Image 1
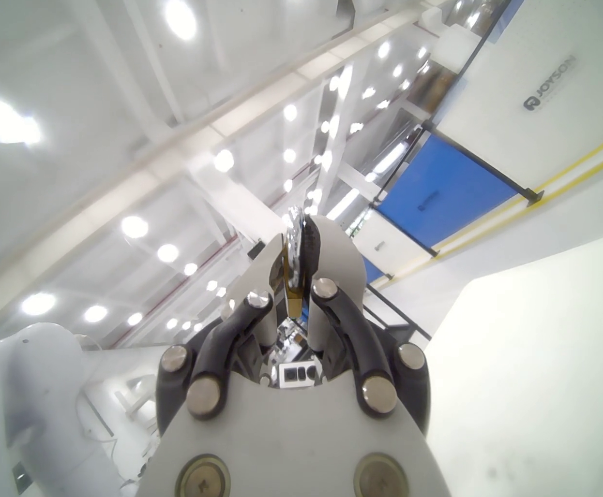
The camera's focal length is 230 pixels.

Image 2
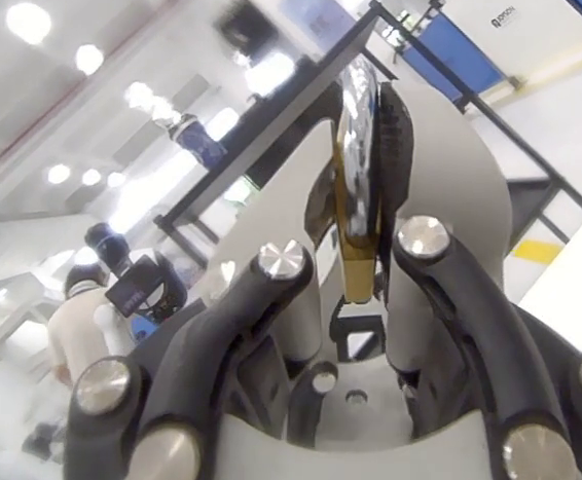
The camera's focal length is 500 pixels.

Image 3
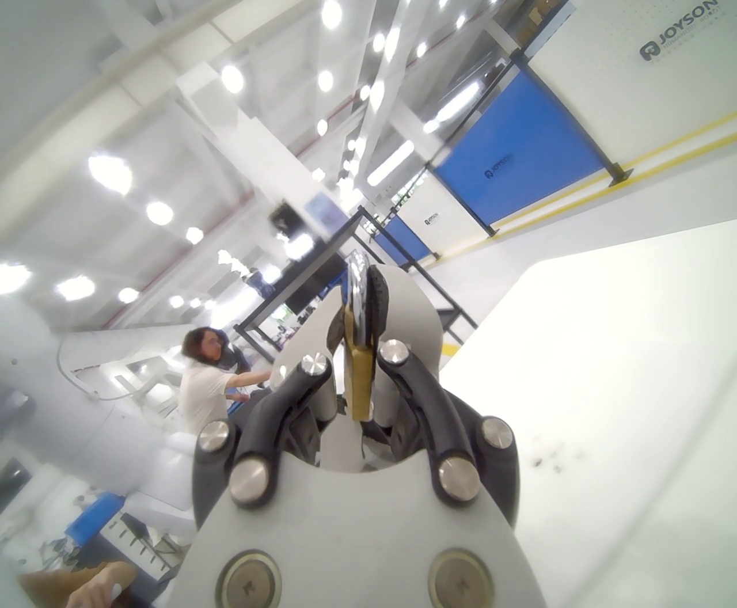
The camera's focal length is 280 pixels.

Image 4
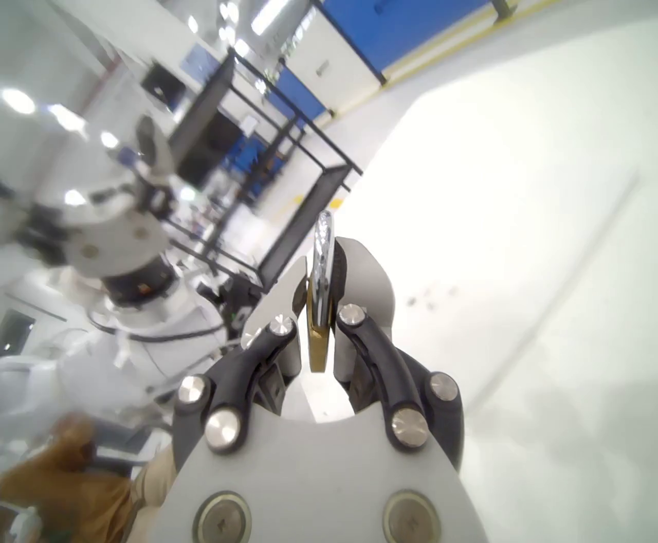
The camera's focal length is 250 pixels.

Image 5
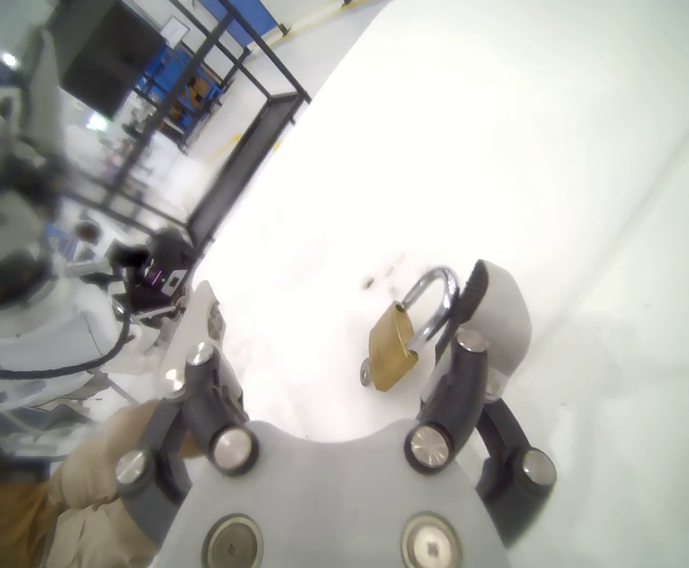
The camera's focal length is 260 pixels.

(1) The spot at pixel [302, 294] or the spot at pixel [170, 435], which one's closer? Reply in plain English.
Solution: The nearer one is the spot at pixel [170, 435].
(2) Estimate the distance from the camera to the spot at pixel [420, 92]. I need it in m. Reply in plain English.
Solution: I'd say 0.26 meters.
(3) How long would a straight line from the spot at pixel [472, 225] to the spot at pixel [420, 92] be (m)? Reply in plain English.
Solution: Straight line: 0.17 meters.
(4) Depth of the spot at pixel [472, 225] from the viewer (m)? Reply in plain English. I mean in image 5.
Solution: Roughly 0.17 meters.
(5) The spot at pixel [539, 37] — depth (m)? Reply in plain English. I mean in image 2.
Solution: The camera is 3.25 meters from the spot at pixel [539, 37].
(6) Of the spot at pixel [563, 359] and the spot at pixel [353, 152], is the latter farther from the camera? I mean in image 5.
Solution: yes
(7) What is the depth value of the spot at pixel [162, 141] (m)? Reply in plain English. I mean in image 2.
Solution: The spot at pixel [162, 141] sits about 6.49 meters away.
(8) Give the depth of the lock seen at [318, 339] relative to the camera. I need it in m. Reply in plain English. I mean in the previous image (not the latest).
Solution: Roughly 0.10 meters from the viewpoint.
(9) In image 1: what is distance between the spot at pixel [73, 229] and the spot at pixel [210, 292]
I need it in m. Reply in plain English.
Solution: approx 3.93 meters
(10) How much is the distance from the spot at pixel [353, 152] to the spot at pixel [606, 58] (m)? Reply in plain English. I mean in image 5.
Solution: 0.21 meters
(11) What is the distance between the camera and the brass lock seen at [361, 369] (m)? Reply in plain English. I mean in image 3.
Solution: I'd estimate 0.11 meters.
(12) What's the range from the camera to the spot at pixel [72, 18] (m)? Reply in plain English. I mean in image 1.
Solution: 1.55 meters from the camera.
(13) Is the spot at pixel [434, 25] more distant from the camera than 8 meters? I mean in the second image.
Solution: no
